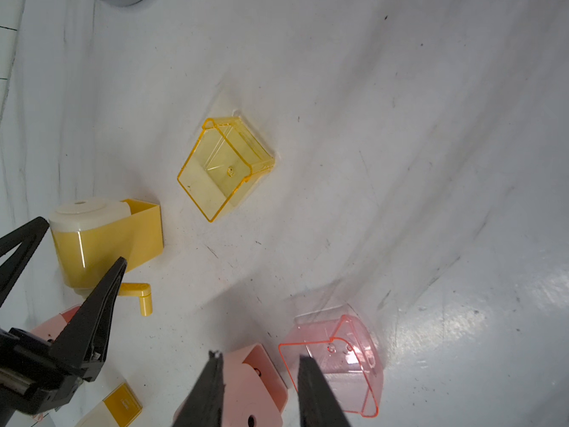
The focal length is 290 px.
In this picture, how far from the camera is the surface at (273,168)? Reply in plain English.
The camera depth at the surface at (273,168) is 21.3 cm.
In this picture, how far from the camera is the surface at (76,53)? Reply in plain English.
The camera depth at the surface at (76,53) is 27.8 cm.
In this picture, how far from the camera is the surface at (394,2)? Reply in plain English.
The camera depth at the surface at (394,2) is 15.8 cm.
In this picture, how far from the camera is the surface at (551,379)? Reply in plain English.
The camera depth at the surface at (551,379) is 17.4 cm.
